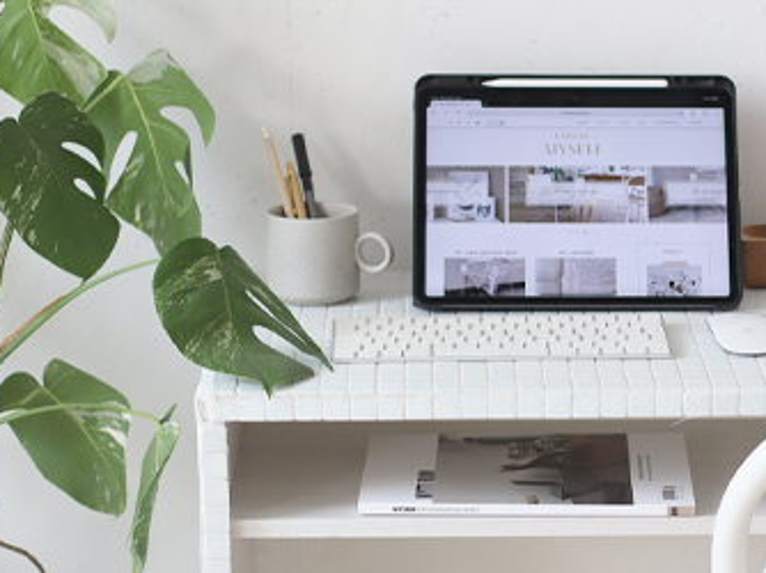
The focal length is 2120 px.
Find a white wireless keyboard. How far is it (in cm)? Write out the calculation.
Pixel: (498, 338)
Edge pixels: (333, 340), (663, 335)
Size in the image = √((663 - 333)² + (340 - 335)²) = 330 px
Real size ≈ 27.8 cm
Depth = focal length × real size / size in the image = 2120 × 27.8 / 330 = 178.6 cm
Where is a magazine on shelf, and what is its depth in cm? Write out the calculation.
Pixel: (526, 475)
Edge pixels: (363, 475), (689, 475)
Size in the image = 689 - 363 = 326 px
Real size ≈ 27.4 cm
Depth = focal length × real size / size in the image = 2120 × 27.4 / 326 = 178.2 cm
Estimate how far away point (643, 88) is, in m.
1.93
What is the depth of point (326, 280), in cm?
188.0
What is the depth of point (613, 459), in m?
1.82
